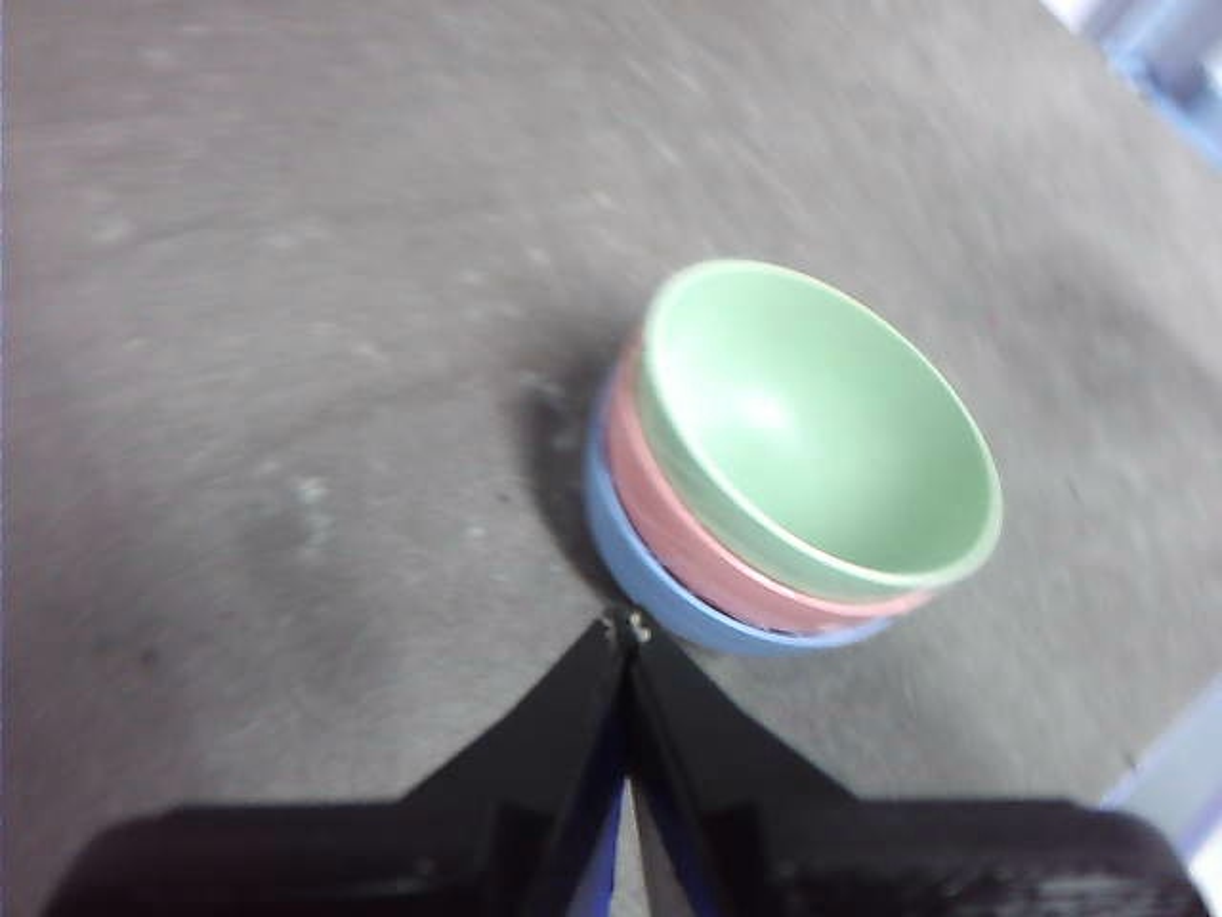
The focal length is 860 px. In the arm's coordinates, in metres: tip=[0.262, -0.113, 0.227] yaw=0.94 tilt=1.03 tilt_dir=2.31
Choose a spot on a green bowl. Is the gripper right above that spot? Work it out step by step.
Green bowl: pixel (808, 434)
Where the gripper would land: below the picture
Error right in the picture: about 0.146 m
Error up in the picture: about 0.205 m
Picture right, in the arm's axes = (cos(yaw), sin(yaw)) = (cos(0.94), sin(0.94)) = (0.590, 0.808)
Picture up, in the arm's axes = (-sin(yaw), cos(yaw)) = (-0.808, 0.590)
Move = error right * picture right + error up * picture up = 0.146 * (0.590, 0.808) + 0.205 * (-0.808, 0.590) = (-0.080, 0.239) m
Target = tip + move = (0.262, -0.113) + (-0.080, 0.239) = (0.182, 0.126) m
Distance to move = sqrt((-0.080)^2 + 0.239^2) = 0.252 m
Lined up (within 0.02 m)? 0.252 >= 0.02, so no
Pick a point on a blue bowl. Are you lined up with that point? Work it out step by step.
Blue bowl: pixel (642, 577)
Where the gripper would land: below the picture
Error right in the picture: about 0.058 m
Error up in the picture: about 0.108 m
Picture right, in the arm's axes = (cos(yaw), sin(yaw)) = (cos(0.94), sin(0.94)) = (0.590, 0.808)
Picture up, in the arm's axes = (-sin(yaw), cos(yaw)) = (-0.808, 0.590)
Move = error right * picture right + error up * picture up = 0.058 * (0.590, 0.808) + 0.108 * (-0.808, 0.590) = (-0.053, 0.111) m
Target = tip + move = (0.262, -0.113) + (-0.053, 0.111) = (0.209, -0.002) m
Distance to move = sqrt((-0.053)^2 + 0.111^2) = 0.123 m
Lined up (within 0.02 m)? 0.123 >= 0.02, so no
